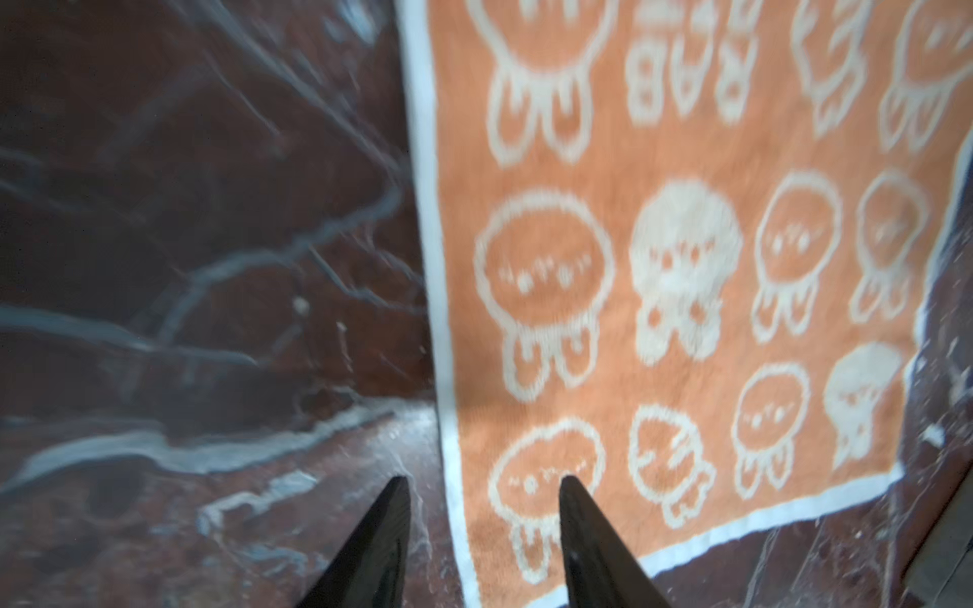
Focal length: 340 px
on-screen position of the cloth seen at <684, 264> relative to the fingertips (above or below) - above
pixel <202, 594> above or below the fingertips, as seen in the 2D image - below
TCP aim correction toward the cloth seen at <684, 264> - right: 0.081 m; up: 0.040 m
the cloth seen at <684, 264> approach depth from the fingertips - 0.065 m
